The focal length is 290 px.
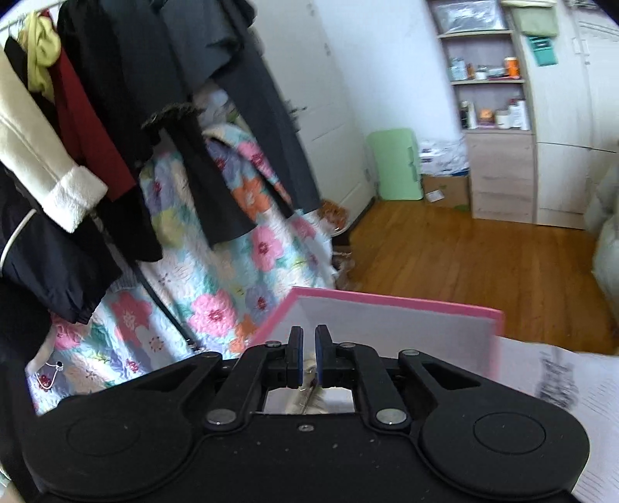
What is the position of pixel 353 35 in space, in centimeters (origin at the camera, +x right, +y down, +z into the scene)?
(33.6, -168.3, 155.6)

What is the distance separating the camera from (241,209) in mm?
889

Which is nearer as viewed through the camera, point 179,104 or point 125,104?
point 125,104

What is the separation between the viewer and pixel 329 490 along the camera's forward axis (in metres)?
0.038

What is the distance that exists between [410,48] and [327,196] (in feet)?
3.996

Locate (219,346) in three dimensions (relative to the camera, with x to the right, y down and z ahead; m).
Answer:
(-0.272, 0.245, 0.857)

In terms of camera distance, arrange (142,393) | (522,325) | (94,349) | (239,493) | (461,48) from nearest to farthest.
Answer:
(239,493), (142,393), (94,349), (522,325), (461,48)

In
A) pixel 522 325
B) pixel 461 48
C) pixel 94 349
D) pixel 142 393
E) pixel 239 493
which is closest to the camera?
pixel 239 493

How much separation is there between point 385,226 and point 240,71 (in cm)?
151.6

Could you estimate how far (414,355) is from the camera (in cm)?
8.7

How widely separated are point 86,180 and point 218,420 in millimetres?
478

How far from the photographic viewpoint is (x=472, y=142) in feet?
4.556

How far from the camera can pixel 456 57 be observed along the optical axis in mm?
1230

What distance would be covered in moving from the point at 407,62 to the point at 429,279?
1.461m

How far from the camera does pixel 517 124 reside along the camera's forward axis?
3.843 feet

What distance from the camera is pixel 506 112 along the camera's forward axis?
1189 mm

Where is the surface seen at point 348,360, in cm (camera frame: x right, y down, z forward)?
(1.4, 3.1, 9.4)

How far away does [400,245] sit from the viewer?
1.737 meters

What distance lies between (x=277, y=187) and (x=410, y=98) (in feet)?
4.671

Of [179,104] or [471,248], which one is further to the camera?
[471,248]

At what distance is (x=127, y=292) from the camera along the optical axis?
0.690 metres

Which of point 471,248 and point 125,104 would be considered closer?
point 125,104

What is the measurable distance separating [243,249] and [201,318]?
0.287 m
